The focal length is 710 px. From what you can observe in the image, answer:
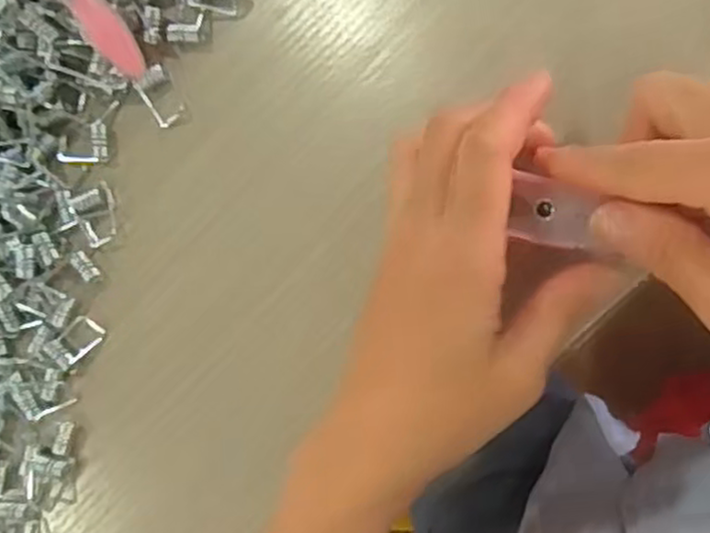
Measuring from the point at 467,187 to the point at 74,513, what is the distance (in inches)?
8.96

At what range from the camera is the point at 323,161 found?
11.91 inches

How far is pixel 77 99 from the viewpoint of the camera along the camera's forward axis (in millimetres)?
333

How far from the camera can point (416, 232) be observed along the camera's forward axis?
9.35 inches

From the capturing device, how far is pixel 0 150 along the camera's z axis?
0.327 m

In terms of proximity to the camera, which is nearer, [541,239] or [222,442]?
[541,239]

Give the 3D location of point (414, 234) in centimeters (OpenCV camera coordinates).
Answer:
(2.1, -1.0, 23.8)

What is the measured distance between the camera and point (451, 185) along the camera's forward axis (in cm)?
23.2

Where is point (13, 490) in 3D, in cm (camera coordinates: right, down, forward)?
(-14.5, 9.9, 33.4)

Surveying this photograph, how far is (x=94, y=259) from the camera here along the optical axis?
32.9 cm

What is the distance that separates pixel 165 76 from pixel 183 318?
0.099 metres

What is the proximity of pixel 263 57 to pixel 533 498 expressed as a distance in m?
0.271

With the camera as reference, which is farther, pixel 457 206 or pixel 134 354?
pixel 134 354

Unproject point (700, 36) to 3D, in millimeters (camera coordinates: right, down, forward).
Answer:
(129, -86, 257)

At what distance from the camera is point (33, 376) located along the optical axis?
0.331m

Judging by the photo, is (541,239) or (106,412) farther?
(106,412)

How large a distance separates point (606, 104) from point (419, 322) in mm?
115

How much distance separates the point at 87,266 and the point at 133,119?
6.4 centimetres

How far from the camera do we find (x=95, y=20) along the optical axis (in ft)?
1.029

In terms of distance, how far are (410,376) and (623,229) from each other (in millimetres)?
83

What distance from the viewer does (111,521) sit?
0.325m
